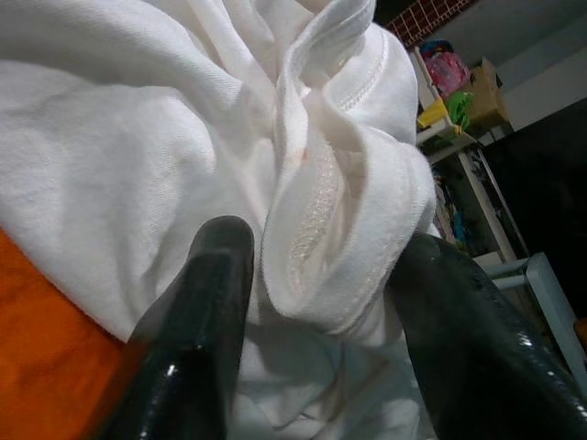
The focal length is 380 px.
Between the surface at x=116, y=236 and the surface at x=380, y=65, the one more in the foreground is the surface at x=116, y=236.
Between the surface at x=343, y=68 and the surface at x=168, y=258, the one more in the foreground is the surface at x=168, y=258.
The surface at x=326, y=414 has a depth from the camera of 5.1 in.
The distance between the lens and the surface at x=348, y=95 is 5.0 in.
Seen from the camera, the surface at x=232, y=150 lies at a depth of 4.4 in.
